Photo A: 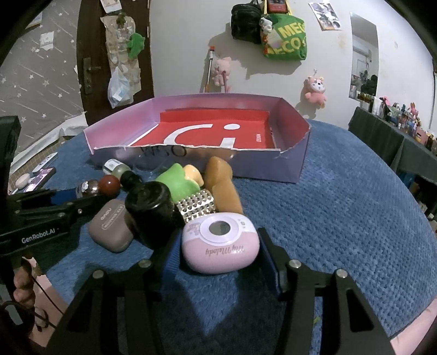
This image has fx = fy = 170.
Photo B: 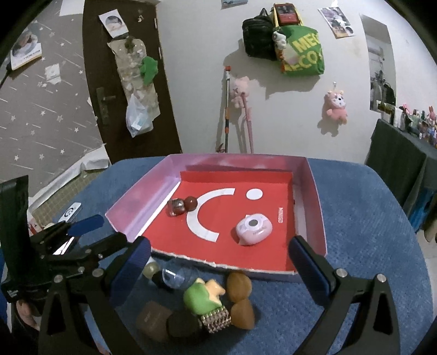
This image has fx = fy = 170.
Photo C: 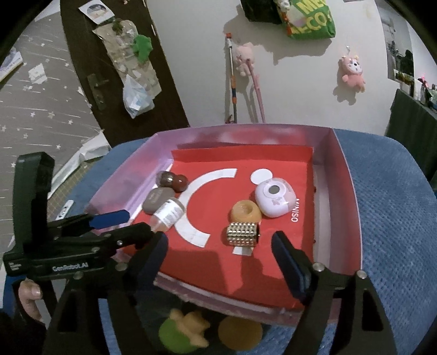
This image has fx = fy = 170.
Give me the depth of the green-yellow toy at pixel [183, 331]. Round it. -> 10 cm.
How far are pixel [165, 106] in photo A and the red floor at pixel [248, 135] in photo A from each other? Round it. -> 23 cm.
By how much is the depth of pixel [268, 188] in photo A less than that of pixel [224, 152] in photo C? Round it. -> 10 cm.
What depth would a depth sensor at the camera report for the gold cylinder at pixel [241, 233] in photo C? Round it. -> 16 cm.
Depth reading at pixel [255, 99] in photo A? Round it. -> 31 cm.
